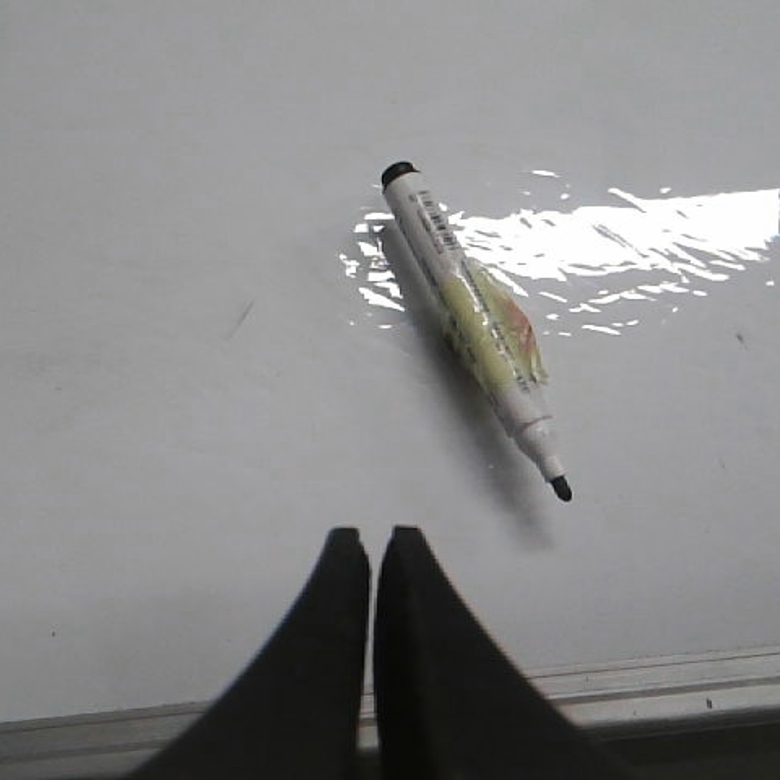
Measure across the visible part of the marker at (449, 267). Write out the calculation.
Real size: about 10.8 cm
Opposite edges: (387, 170), (553, 432)
Apparent size = sqrt((553 - 387)^2 + (432 - 170)^2) = 310 px
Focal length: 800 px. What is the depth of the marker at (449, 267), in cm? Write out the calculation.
Depth = focal length * real size / apparent size = 800 * 10.8 / 310 = 27.9 cm
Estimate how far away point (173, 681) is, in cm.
24.1
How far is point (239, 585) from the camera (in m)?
0.252
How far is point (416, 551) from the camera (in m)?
0.104
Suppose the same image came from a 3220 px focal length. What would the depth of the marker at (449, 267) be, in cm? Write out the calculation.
Depth = focal length * real size / apparent size = 3220 * 10.8 / 310 = 112.2 cm
